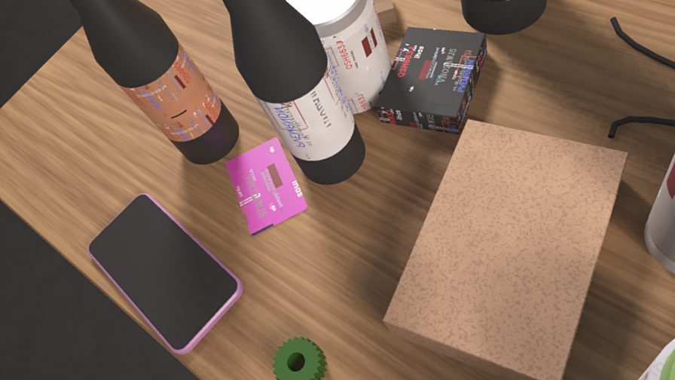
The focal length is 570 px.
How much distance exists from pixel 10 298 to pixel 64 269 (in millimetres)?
164

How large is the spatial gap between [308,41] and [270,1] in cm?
3.9

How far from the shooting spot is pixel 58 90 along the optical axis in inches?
25.72

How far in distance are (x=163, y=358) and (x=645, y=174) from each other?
45.48 inches

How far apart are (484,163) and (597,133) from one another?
101 millimetres

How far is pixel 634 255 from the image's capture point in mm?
393

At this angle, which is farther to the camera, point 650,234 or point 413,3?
point 413,3

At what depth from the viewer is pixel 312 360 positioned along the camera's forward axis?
15.85 inches

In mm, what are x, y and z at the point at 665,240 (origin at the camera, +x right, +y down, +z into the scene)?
(206, 32, 361)

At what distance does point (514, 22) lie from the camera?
0.504m

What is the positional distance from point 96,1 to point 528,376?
370mm

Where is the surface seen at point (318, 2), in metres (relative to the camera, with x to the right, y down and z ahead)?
(-0.015, -0.142, 0.436)

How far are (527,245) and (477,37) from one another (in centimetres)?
20.1

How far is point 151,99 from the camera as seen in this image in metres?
0.455

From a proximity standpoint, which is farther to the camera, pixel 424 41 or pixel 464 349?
pixel 424 41

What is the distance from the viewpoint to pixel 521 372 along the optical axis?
0.343 m

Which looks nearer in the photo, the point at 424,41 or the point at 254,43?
the point at 254,43

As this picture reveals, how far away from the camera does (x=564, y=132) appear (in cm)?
45.3

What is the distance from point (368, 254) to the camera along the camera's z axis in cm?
44.8

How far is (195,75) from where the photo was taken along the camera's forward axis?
47.3cm

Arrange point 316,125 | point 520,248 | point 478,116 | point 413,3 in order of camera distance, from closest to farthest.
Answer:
point 520,248 < point 316,125 < point 478,116 < point 413,3

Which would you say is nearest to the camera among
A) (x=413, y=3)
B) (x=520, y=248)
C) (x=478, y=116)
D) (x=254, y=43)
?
(x=254, y=43)

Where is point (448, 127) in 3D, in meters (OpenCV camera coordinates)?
(0.092, -0.052, 0.473)
